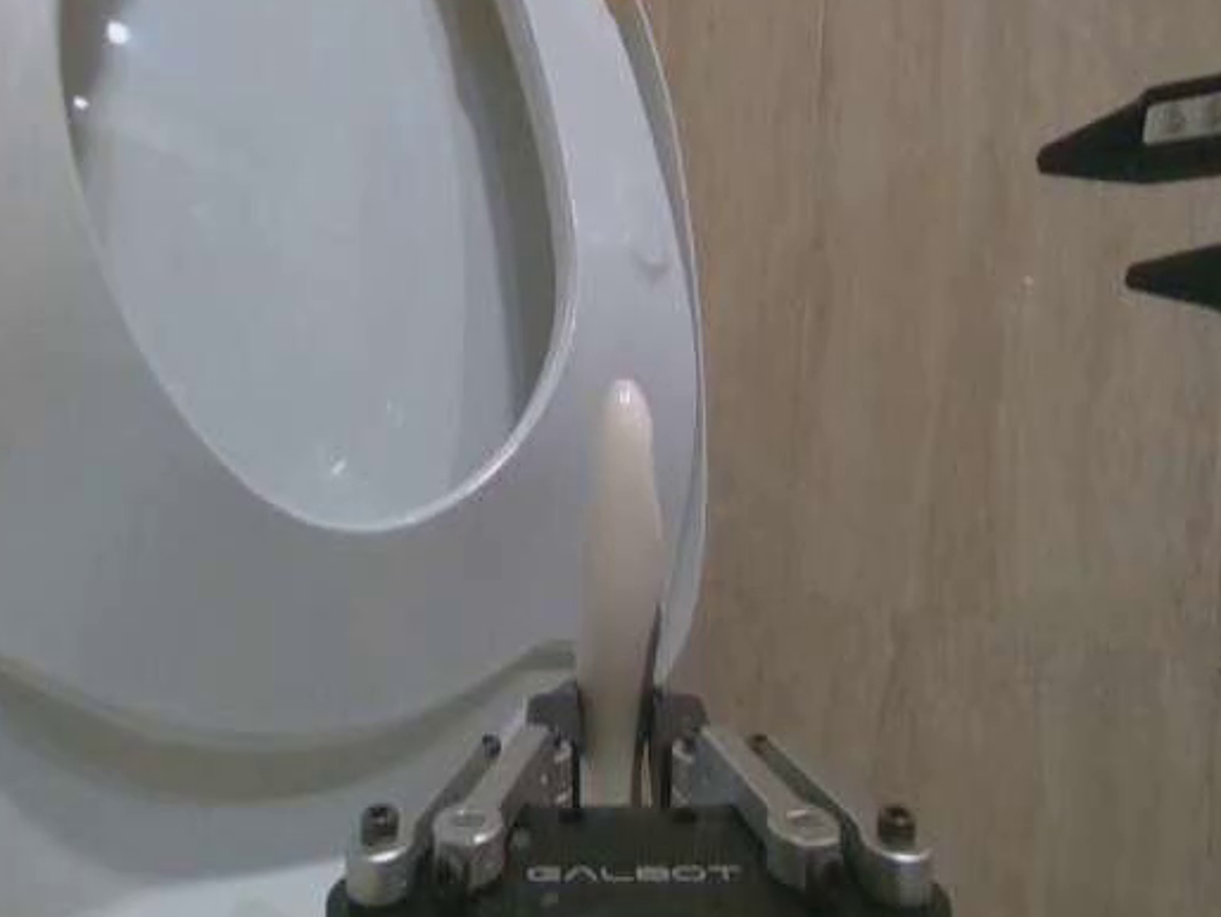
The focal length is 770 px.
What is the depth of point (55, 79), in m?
0.226
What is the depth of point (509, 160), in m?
0.398
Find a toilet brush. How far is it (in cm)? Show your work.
Location: (618, 559)
Edge pixels: (582, 589), (663, 595)
Apparent size = √((663 − 582)² + (595 − 589)²) = 81 px
Actual size ≈ 2.0 cm
Distance = focal length × actual size ÷ apparent size = 770 × 2.0 ÷ 81 = 19.0 cm
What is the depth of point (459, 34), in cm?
40.5
